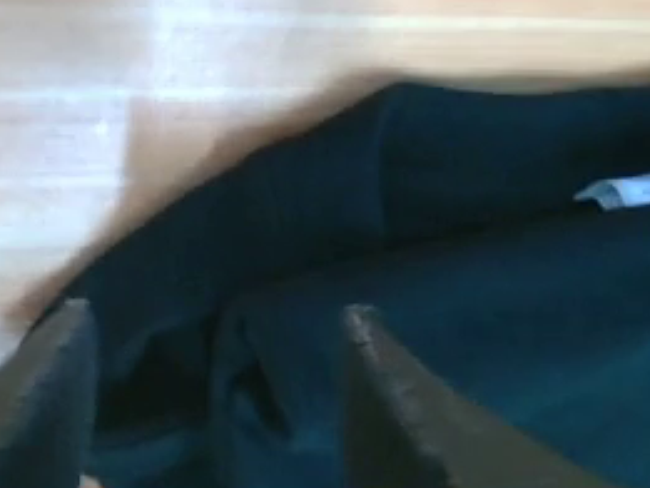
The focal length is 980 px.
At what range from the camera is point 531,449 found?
0.094 m

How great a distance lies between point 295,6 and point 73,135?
49mm

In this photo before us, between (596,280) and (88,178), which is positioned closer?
(88,178)

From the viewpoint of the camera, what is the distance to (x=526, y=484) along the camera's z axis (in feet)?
0.276

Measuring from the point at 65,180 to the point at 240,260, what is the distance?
40 mm

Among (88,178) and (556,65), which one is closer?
(88,178)

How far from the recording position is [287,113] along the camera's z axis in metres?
0.200

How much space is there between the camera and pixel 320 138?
0.665ft

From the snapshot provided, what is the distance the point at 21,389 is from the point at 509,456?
0.167ft

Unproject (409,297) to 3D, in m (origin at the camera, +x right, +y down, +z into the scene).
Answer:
(0.016, 0.010, 0.197)

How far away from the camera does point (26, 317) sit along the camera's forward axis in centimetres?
20.1

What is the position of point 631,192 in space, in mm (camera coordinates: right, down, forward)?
(72, -12, 237)

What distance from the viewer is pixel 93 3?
167 mm

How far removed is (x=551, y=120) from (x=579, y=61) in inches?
0.59

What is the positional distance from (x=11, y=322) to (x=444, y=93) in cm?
10.4

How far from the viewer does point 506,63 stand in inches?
8.58

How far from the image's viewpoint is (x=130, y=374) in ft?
0.679

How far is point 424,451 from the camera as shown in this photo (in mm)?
91

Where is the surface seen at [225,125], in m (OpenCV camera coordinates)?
(-0.020, -0.024, 0.195)

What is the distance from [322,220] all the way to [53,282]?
5.8 centimetres

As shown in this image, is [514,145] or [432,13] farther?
[514,145]
